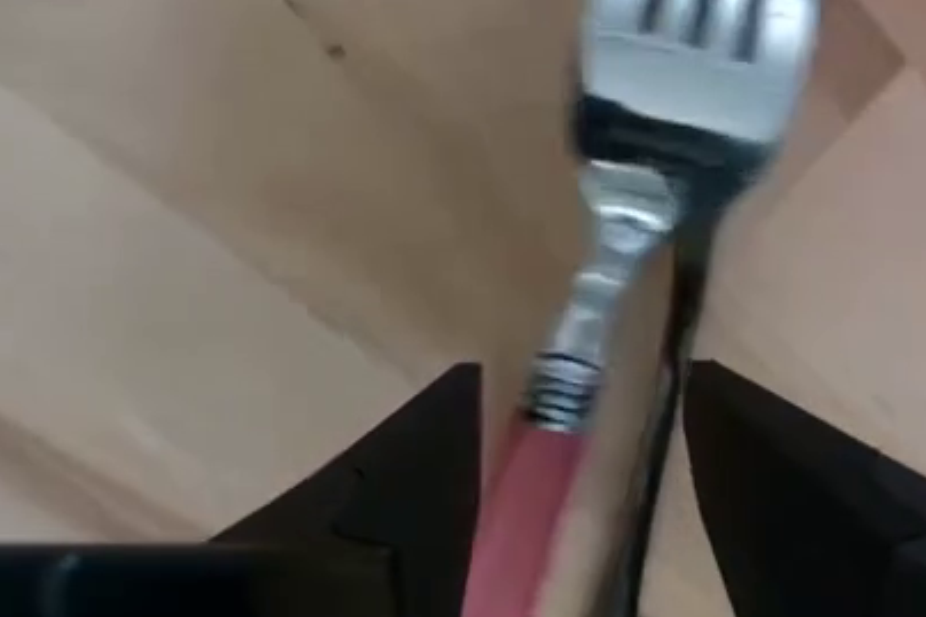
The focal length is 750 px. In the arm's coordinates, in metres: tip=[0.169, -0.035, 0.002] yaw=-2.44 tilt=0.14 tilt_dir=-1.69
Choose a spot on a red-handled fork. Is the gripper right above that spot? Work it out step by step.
Red-handled fork: pixel (647, 145)
Where the gripper would land: (579, 359)
Error right in the picture ≈ 0.003 m
Error up in the picture ≈ 0.036 m
Picture right, in the arm's axes = (cos(yaw), sin(yaw)) = (cos(-2.44), sin(-2.44)) = (-0.764, -0.645)
Picture up, in the arm's axes = (-sin(yaw), cos(yaw)) = (0.645, -0.764)
Move = error right × picture right + error up × picture up = 0.003 × (-0.764, -0.645) + 0.036 × (0.645, -0.764) = (0.021, -0.029) m
New position = tip + move = (0.169, -0.035) + (0.021, -0.029) = (0.190, -0.064) m
Distance to move = √(0.021² + (-0.029)²) = 0.036 m
Lined up (within 0.02 m)? 0.036 ≥ 0.02, so no
